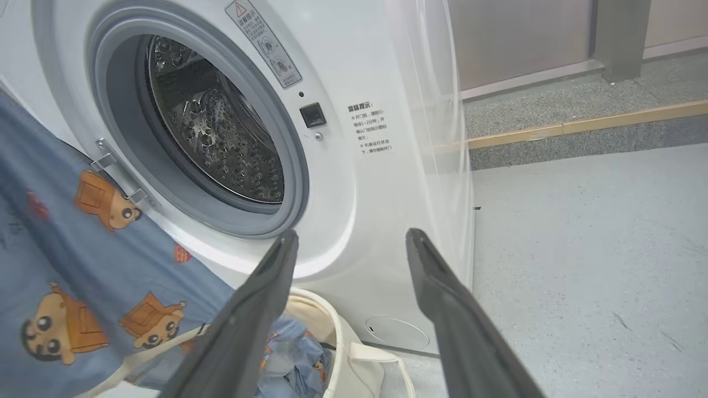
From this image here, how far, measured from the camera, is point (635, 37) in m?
0.766

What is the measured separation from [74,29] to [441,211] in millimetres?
493

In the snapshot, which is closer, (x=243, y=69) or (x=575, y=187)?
(x=243, y=69)

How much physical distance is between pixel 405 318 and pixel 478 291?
238mm

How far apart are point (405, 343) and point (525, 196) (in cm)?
54.5

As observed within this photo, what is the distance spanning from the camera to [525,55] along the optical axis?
0.955 metres

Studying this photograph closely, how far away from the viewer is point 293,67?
0.254 meters

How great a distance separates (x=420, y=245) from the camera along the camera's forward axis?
93 mm

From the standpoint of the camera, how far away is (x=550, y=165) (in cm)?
82.4

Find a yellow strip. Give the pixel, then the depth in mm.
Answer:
(581, 125), 754 mm

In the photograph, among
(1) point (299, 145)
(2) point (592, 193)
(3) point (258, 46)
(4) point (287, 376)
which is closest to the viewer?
(3) point (258, 46)

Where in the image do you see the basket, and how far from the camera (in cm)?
[343, 342], 36.3 cm

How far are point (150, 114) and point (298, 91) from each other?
0.342m

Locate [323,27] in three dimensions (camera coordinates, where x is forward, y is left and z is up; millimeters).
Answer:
(207, 21, 131)

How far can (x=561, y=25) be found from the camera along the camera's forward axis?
87.5 centimetres

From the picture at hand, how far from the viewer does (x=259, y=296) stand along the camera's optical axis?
7.6 centimetres

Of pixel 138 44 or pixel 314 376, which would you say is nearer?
pixel 138 44

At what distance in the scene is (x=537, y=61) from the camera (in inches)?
37.62

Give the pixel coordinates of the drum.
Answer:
(221, 143)

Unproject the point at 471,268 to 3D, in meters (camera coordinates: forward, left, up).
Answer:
(0.590, -0.262, -0.154)
